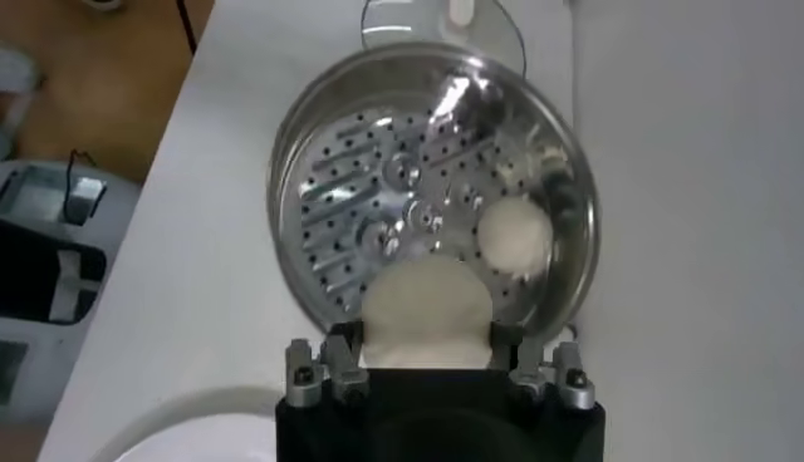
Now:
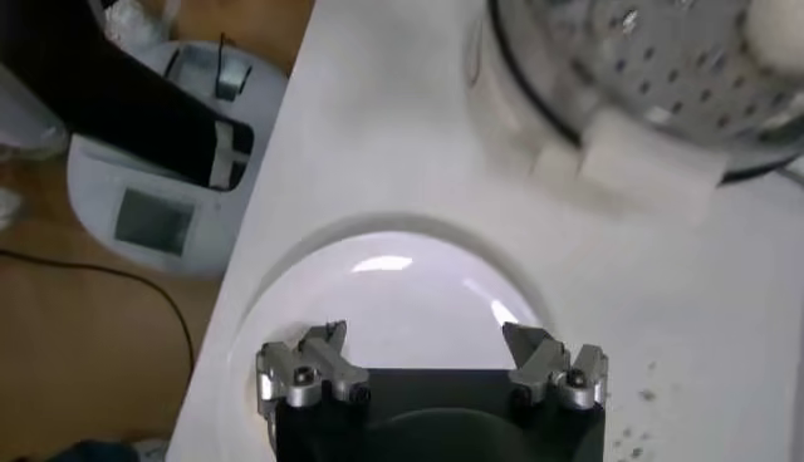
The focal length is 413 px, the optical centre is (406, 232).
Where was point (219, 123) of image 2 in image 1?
[63, 252]
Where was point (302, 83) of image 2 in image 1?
[127, 265]
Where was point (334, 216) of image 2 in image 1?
[159, 398]
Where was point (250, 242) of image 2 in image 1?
[61, 440]
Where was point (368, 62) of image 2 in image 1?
[196, 240]
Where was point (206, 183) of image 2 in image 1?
[45, 318]
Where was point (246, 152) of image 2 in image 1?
[97, 280]
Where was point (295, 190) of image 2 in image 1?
[117, 375]
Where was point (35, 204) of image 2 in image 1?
out of view
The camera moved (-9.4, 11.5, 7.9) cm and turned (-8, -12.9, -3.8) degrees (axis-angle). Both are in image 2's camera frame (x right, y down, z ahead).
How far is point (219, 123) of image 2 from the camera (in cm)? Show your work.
Match in image 1: (63, 252)
Lens distortion: small
Without the rotation = (63, 252) rotated by (8, 12.9, 3.8) degrees = (197, 178)
Disparity in y = 178 − 123 = 55 px
Pixels from centre = 178 − 232 = -54 px
Depth = (focal length × move down − pixels from centre × move ahead) / disparity = (413 × 11.5 − (-54) × 7.9) / 55 = (4749.5 − (-426.6)) / 55 = 5176.1 / 55 = 94.1 cm
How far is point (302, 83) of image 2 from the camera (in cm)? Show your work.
Match in image 1: (127, 265)
Lens distortion: small
Without the rotation = (127, 265) rotated by (8, 12.9, 3.8) degrees = (246, 193)
Disparity in y = 193 − 83 = 110 px
Pixels from centre = 193 − 232 = -39 px
Depth = (focal length × move down − pixels from centre × move ahead) / disparity = (413 × 11.5 − (-39) × 7.9) / 110 = (4749.5 − (-308.1)) / 110 = 5057.6 / 110 = 46.0 cm
